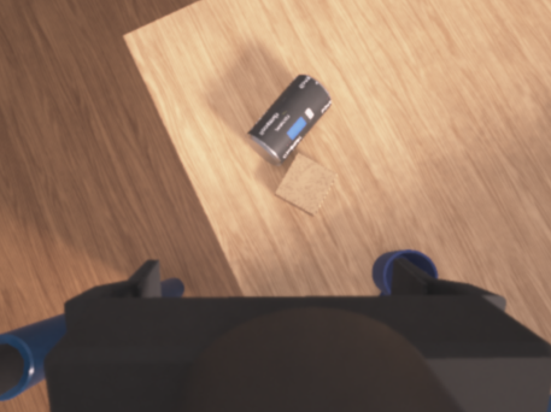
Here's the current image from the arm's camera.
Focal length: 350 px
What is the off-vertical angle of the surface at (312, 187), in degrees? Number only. 90
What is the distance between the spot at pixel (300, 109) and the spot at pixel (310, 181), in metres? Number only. 0.101
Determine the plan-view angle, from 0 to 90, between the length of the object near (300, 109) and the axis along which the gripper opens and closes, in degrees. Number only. 50
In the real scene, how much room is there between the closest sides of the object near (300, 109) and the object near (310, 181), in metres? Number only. 0.007
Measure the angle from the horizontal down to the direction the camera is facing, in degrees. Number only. 83
